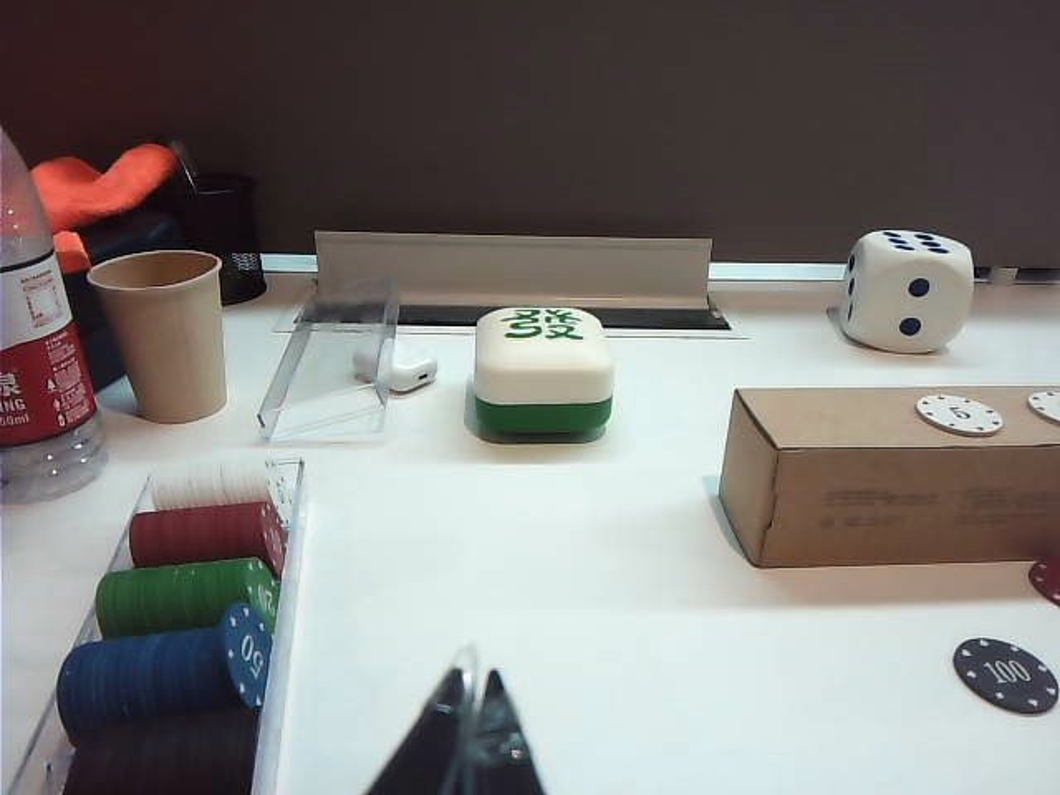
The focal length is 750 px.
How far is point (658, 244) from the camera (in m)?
0.705
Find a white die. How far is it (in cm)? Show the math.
Pixel: (906, 289)
Opposite edges: (892, 351), (916, 231)
Size in the image = sqrt((916 - 892)^2 + (351 - 231)^2) = 122 px
Physical size: about 10.3 cm
Depth = focal length * physical size / size in the image = 750 * 10.3 / 122 = 63.3 cm
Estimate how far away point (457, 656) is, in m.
0.313
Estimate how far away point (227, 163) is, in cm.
69.8
